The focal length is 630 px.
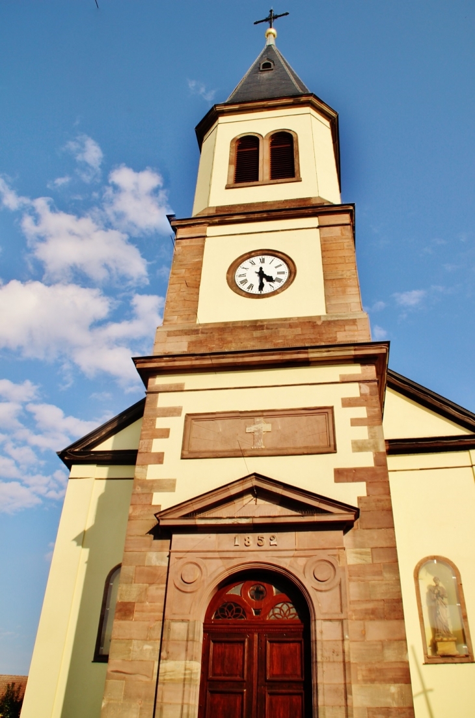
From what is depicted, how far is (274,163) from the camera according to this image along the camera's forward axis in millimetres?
16578

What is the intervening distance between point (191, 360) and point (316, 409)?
264 cm

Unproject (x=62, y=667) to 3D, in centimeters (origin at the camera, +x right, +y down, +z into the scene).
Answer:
(-319, 561, 1145)

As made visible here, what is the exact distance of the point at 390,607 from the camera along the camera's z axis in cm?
893

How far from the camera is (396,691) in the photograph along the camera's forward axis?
8391mm

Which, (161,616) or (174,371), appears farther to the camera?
(174,371)

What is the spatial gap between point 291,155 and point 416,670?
12.3 meters

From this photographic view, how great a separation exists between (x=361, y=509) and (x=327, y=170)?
9829 mm

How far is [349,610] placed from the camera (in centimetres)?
898

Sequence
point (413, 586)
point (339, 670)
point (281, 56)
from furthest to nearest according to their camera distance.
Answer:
point (281, 56), point (413, 586), point (339, 670)

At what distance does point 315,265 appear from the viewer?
13688mm

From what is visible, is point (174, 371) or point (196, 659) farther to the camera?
point (174, 371)

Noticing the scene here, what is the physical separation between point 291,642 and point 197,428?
3.88 m

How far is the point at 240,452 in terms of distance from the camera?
425 inches

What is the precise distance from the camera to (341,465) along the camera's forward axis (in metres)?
10.4

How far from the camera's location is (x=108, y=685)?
9055 mm

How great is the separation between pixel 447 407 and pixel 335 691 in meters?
6.96

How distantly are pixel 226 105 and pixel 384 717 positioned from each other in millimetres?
15729

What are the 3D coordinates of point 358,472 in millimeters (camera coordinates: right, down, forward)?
(1970, 1838, 10211)

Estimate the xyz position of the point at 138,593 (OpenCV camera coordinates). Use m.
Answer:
(-1.51, 3.59, 9.65)

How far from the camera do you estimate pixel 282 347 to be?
12.0m

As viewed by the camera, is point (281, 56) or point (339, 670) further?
point (281, 56)

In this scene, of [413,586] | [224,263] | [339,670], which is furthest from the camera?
[224,263]
